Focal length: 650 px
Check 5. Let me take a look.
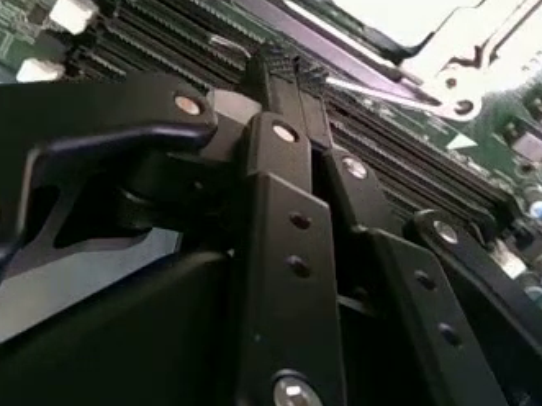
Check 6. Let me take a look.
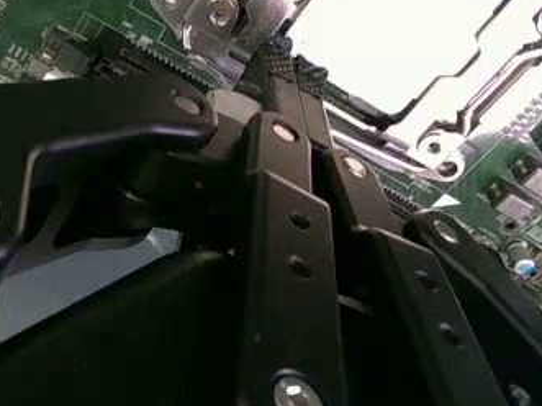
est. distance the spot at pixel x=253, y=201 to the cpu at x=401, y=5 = 3.2 in
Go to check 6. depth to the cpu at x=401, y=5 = 6.0 in
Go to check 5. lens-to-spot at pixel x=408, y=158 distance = 7.8 in
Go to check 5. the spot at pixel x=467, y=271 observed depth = 4.4 in
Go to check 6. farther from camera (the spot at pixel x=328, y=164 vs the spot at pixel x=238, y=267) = the spot at pixel x=328, y=164
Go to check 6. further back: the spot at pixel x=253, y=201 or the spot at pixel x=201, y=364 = the spot at pixel x=253, y=201
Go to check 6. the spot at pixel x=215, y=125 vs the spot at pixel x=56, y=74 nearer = the spot at pixel x=215, y=125
